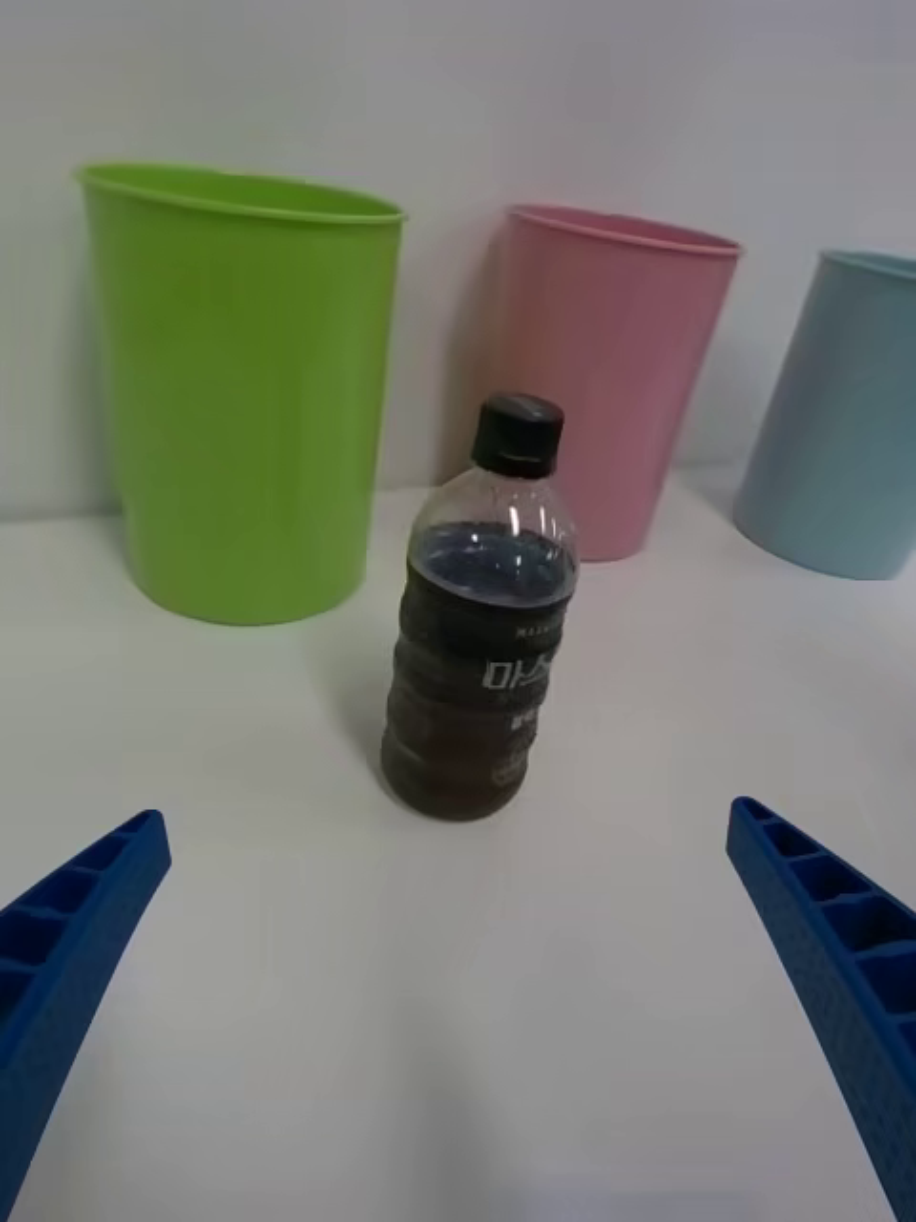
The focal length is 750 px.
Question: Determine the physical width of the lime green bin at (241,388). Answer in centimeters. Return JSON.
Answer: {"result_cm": 14.9}

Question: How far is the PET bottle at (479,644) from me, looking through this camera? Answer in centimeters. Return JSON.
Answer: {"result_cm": 28.3}

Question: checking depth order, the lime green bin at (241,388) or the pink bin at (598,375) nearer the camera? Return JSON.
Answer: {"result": "lime green bin"}

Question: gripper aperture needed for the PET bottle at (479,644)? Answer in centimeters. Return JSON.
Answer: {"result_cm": 6.3}

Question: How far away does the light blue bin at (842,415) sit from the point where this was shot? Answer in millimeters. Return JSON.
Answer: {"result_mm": 556}

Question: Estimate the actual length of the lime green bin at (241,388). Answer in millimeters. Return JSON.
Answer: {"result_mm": 267}

